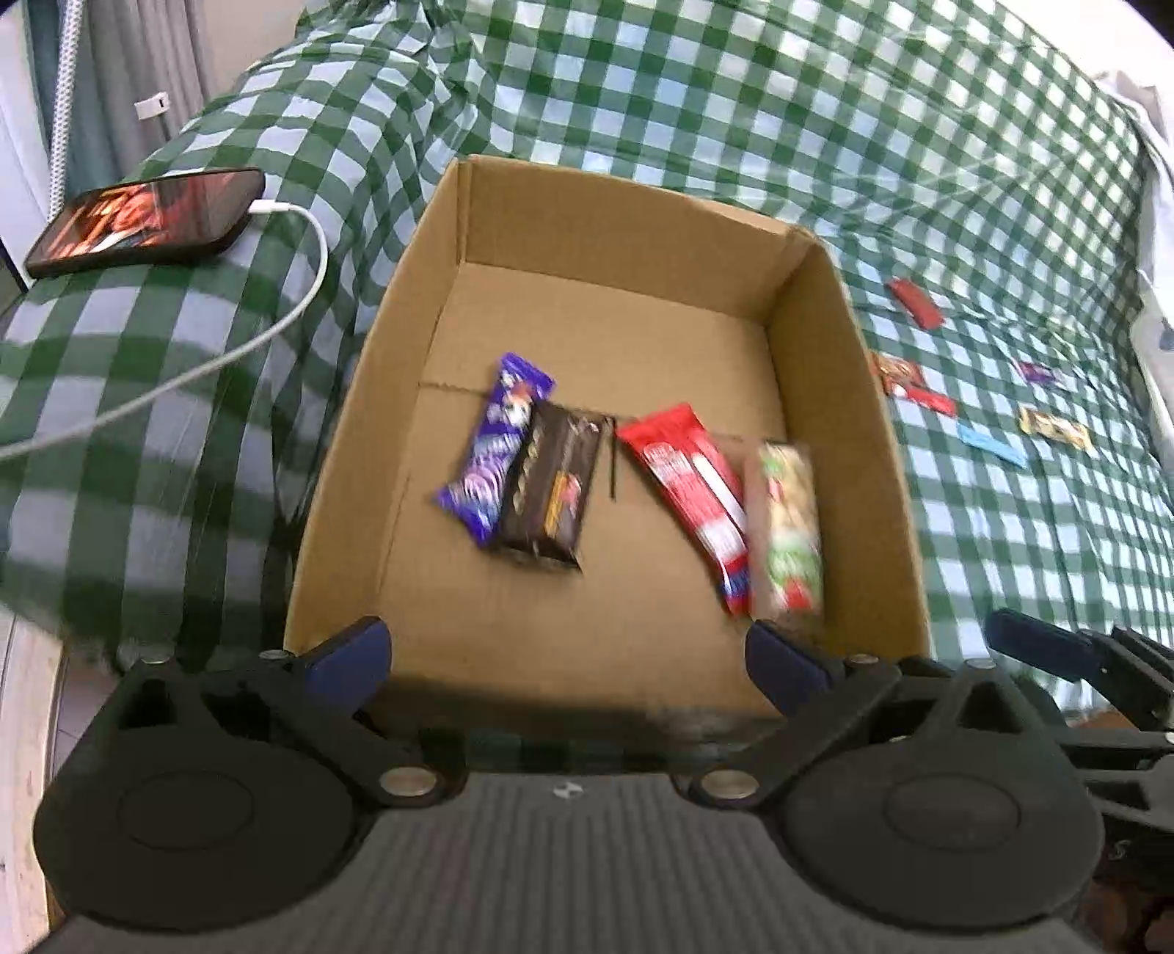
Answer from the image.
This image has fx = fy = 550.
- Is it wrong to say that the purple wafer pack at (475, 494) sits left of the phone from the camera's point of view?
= yes
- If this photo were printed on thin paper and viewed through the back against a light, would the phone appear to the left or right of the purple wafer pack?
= right
